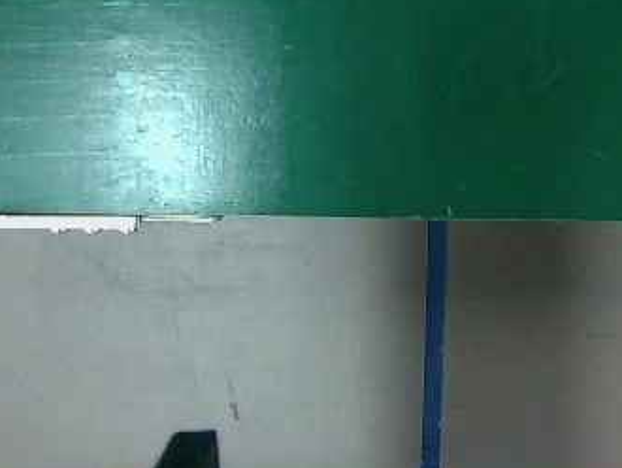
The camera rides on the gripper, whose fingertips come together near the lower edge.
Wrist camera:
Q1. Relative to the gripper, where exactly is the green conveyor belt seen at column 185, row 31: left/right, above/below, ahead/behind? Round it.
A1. left: 11 cm / up: 8 cm / forward: 21 cm

